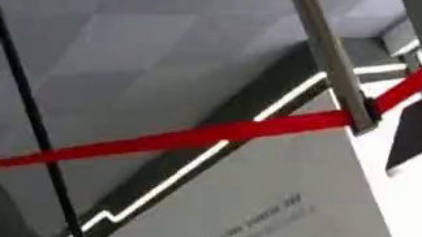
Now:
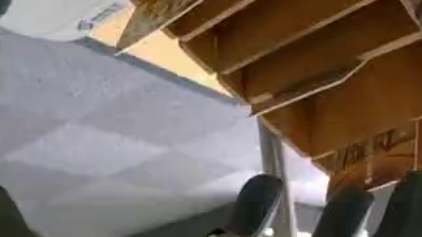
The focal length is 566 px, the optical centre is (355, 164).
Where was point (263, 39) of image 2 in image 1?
out of view
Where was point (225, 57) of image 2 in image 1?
out of view
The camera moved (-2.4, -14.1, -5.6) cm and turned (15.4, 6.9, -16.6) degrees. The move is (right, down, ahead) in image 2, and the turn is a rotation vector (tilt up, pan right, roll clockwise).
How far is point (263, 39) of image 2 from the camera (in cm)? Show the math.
Match in image 1: out of view, so can't triangulate
Estimated depth ≈ 26.5 cm
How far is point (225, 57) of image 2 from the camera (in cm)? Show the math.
Match in image 1: out of view, so can't triangulate
Estimated depth ≈ 27.6 cm
